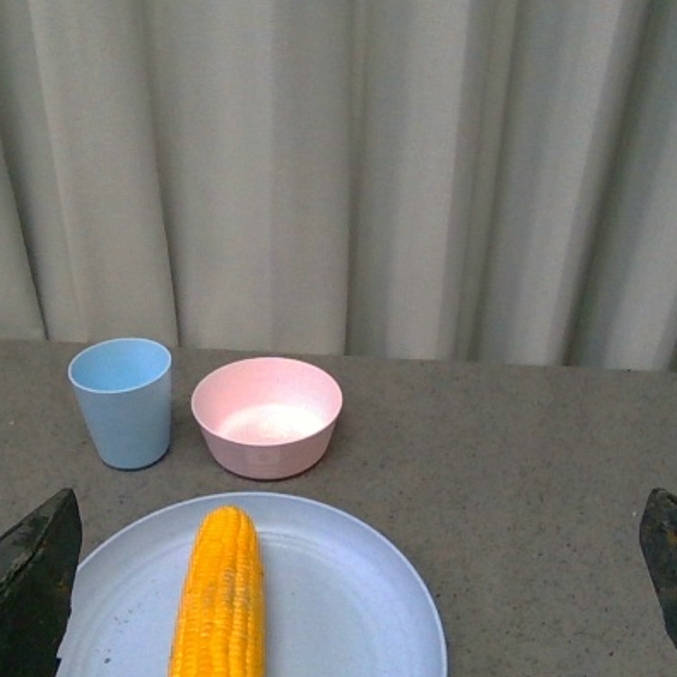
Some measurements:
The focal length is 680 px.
Q1. distance camera the pale pink bowl at column 265, row 412
Use cm. Leave out the unit.
A1. 58.8

Q2. With the gripper opened to 20 centimeters, will the pale pink bowl at column 265, row 412 fit between the fingers?
A2. yes

